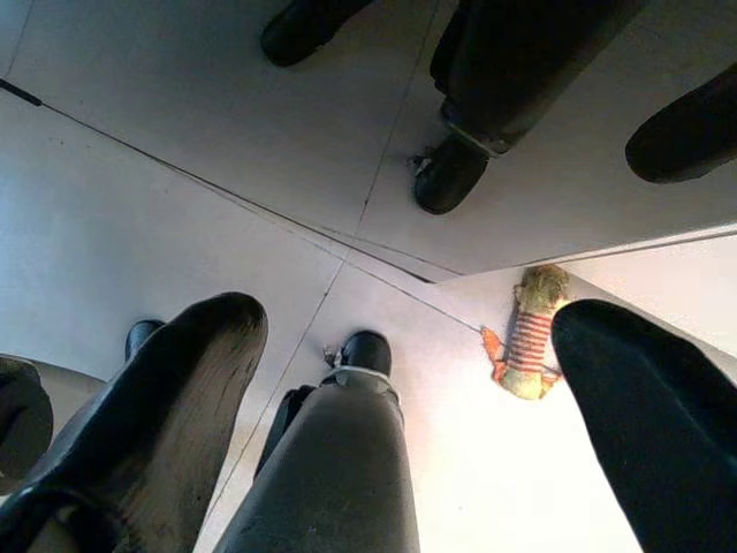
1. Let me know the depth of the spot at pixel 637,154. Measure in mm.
Roughly 140 mm
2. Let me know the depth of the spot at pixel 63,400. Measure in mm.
Roughly 367 mm
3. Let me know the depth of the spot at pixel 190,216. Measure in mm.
Roughly 648 mm
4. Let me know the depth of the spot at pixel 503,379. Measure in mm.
Roughly 647 mm
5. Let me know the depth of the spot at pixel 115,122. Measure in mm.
Roughly 623 mm
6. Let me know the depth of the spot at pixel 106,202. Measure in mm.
Roughly 646 mm
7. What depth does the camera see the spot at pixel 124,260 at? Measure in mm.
Roughly 654 mm
